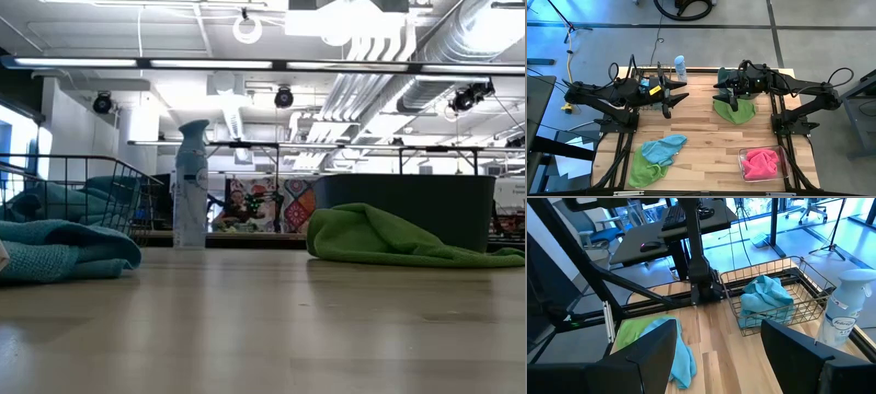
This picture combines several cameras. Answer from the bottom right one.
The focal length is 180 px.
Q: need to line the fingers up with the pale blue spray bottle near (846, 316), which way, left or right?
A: right
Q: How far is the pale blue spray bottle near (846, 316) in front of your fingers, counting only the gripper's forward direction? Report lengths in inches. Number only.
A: 8.8
